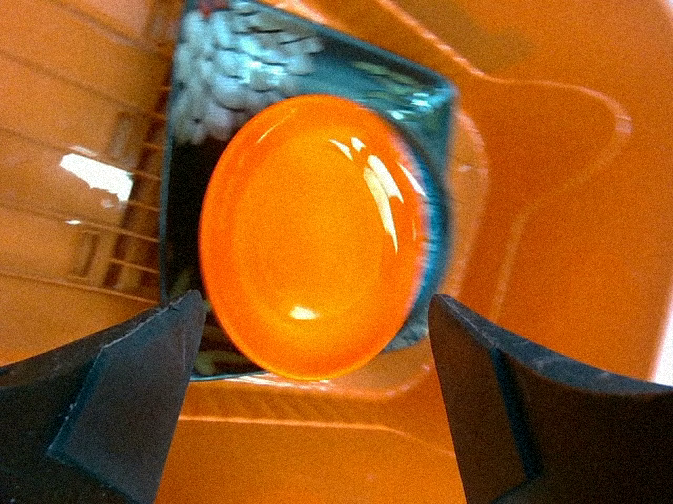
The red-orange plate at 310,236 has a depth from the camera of 217mm.
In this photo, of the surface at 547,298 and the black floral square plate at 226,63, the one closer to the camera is the black floral square plate at 226,63.
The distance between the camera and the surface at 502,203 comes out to 334mm.
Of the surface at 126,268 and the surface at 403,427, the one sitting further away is the surface at 403,427.
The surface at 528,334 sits 295mm from the camera.
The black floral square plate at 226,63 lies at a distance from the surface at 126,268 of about 118mm.
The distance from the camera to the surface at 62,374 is 75mm.
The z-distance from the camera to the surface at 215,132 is 204mm.
